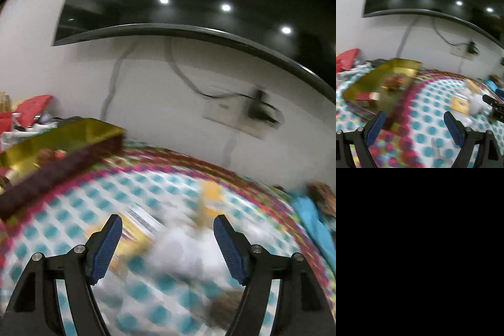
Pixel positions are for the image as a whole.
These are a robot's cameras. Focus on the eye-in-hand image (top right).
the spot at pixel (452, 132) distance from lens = 8.0 cm
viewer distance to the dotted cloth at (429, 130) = 17.2 cm
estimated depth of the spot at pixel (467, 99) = 24.6 cm
